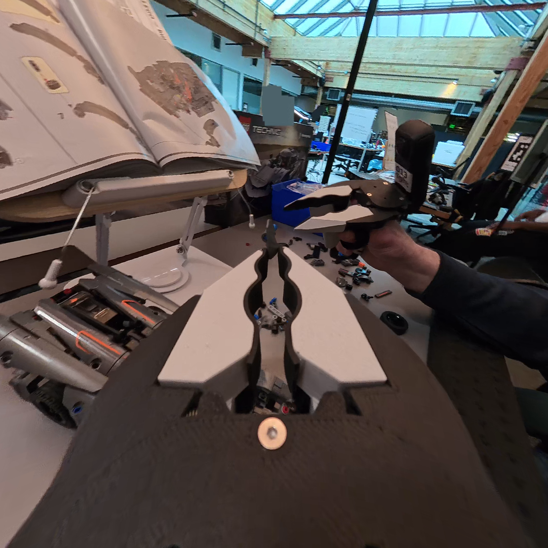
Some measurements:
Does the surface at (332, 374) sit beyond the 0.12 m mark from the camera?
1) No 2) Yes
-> 1
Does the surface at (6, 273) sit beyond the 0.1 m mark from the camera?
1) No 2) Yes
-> 2
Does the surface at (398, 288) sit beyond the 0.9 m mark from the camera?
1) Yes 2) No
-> 2
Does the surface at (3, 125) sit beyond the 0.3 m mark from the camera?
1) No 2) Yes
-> 1
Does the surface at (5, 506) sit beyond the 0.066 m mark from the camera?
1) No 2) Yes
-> 2
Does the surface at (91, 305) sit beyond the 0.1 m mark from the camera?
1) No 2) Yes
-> 2
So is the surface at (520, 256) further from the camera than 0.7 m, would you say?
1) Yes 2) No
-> 1
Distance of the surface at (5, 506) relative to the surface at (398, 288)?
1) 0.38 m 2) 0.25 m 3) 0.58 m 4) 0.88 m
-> 3
